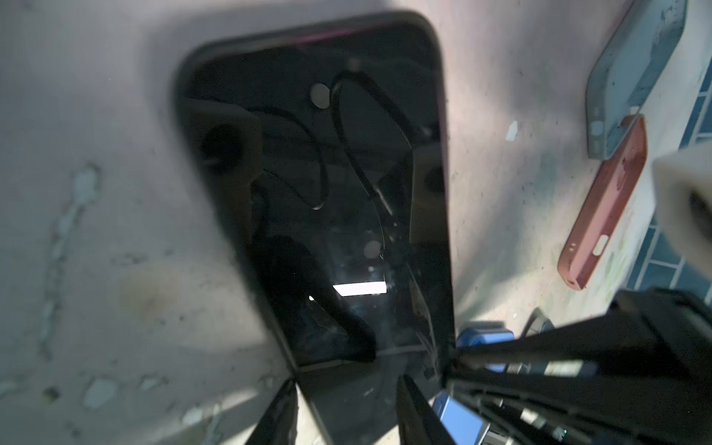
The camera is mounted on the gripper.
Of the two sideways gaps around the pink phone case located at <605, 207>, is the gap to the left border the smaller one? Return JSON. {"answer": "no"}
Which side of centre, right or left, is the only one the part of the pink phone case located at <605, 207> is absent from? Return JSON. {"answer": "left"}
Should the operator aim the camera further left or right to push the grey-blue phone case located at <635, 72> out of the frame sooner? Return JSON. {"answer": "left"}
